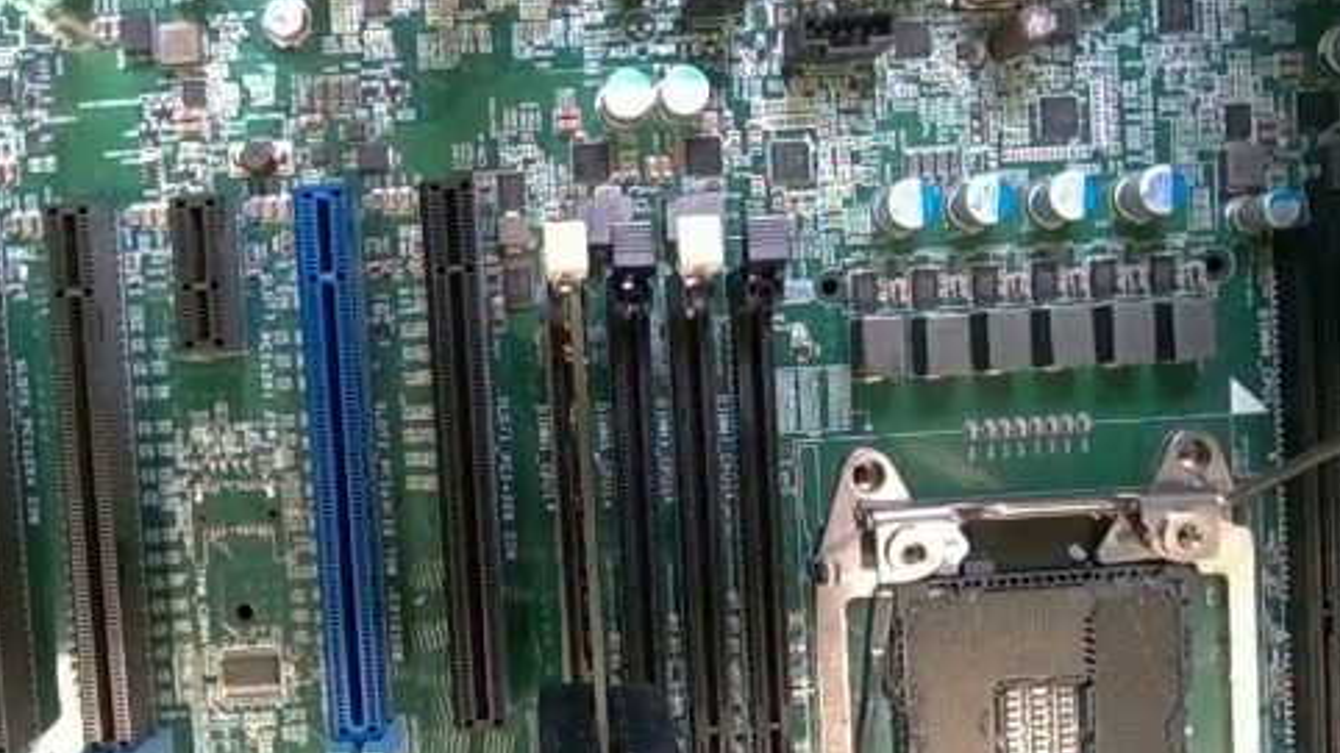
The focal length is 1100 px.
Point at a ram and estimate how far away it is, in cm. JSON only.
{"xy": [599, 576], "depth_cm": 18.6}
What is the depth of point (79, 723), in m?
0.189
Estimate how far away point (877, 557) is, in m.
0.183
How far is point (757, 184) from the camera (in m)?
0.185
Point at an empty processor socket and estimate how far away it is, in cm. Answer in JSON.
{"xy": [1043, 684], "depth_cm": 18.7}
